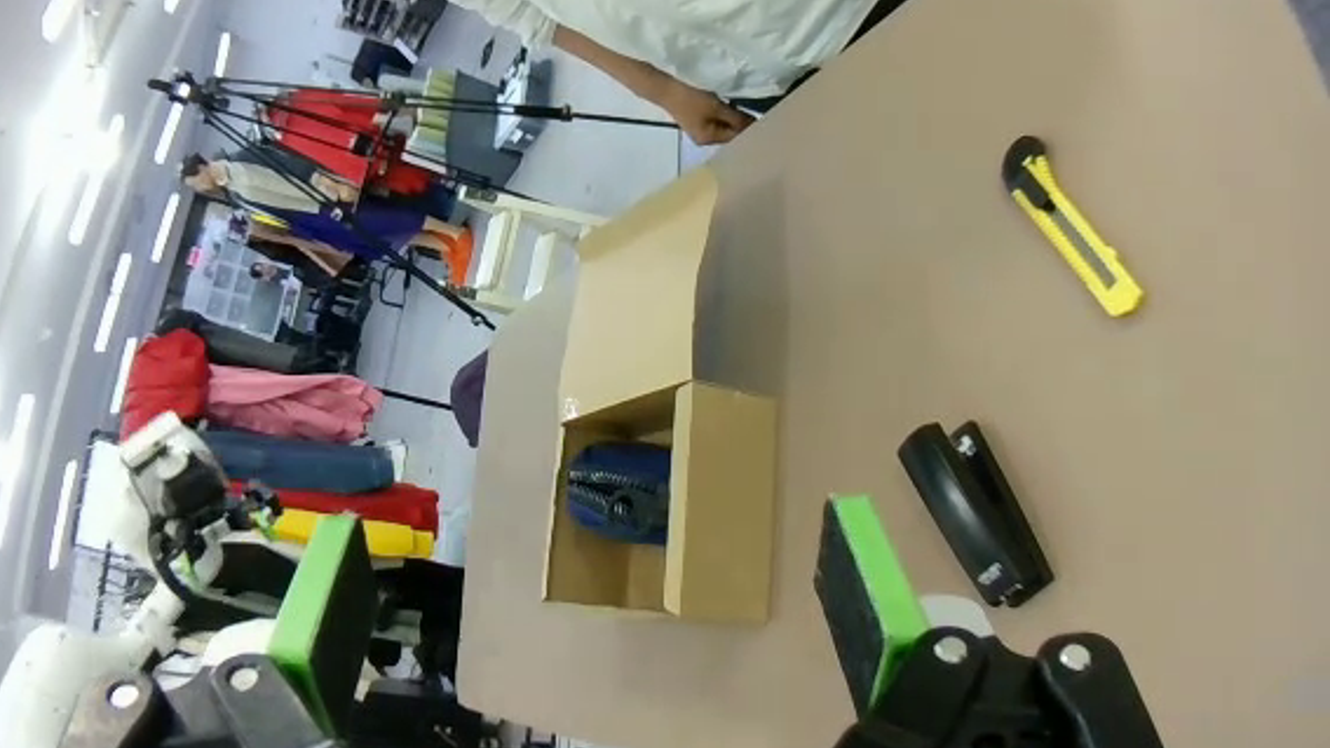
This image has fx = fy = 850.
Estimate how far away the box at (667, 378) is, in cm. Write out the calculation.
Real span ≈ 40.4 cm
Opposite edges: (656, 613), (677, 185)
Span in pixels = √((677 - 656)² + (613 - 185)²) = 429 px
Depth = focal length × real span / span in pixels = 850 × 40.4 / 429 = 80.0 cm
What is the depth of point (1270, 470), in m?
0.30
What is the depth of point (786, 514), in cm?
62.9
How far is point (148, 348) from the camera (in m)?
2.15
